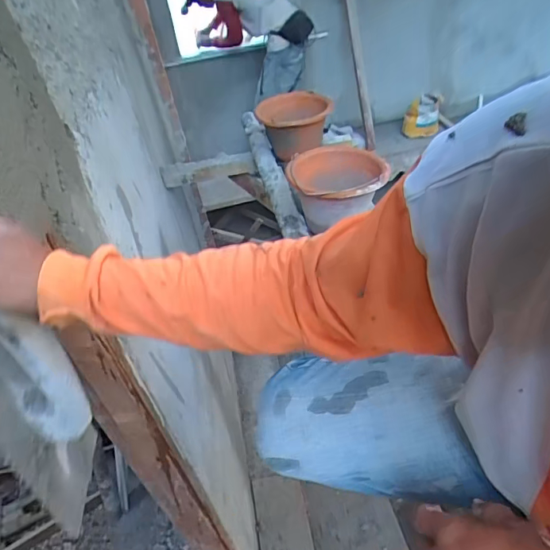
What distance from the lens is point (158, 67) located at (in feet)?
7.878

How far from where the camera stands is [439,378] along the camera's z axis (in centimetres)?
45.5

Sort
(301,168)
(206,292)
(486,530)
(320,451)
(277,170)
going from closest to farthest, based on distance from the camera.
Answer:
1. (486,530)
2. (206,292)
3. (320,451)
4. (301,168)
5. (277,170)

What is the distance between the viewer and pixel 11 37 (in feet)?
2.225

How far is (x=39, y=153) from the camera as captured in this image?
0.665 metres

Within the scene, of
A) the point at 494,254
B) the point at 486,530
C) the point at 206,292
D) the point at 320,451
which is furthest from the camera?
the point at 320,451

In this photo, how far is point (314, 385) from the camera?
0.482 meters

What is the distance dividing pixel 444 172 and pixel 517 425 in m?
0.159

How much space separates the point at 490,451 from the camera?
327 millimetres

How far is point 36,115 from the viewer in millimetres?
688

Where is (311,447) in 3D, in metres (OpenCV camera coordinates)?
(0.037, 0.174, 0.457)

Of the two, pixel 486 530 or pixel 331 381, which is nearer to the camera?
pixel 486 530

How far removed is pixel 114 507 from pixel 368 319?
8.793 ft

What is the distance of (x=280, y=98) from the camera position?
1697 mm

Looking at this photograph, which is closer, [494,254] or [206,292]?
[494,254]

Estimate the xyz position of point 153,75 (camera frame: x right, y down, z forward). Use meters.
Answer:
(-0.595, -0.978, 2.218)

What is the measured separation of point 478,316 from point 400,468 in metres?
0.269

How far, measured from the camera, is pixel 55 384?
440 millimetres

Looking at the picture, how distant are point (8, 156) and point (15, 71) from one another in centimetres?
17.0

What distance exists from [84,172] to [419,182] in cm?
76.2

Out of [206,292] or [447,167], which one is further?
[206,292]

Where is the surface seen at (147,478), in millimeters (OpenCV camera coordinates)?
(-311, 495, 1101)

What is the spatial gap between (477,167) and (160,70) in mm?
2534
